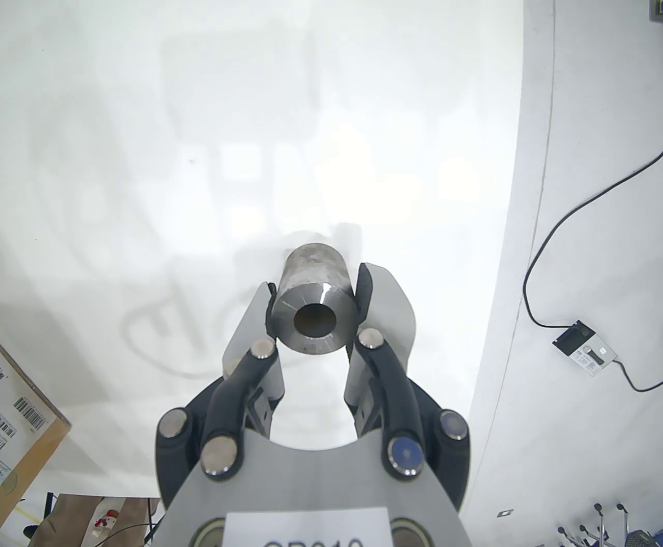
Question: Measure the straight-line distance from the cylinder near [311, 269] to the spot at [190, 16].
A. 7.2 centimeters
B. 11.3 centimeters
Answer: B

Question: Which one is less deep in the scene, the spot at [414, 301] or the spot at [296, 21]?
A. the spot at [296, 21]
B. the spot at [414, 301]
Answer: A

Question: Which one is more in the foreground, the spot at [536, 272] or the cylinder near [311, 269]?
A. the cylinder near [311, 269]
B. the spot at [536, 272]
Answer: A

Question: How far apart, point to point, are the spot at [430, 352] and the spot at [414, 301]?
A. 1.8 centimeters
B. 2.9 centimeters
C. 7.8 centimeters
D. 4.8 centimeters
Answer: D

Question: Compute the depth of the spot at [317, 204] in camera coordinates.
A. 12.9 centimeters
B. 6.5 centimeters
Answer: A

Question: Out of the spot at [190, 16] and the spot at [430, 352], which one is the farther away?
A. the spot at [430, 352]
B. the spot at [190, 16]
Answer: A

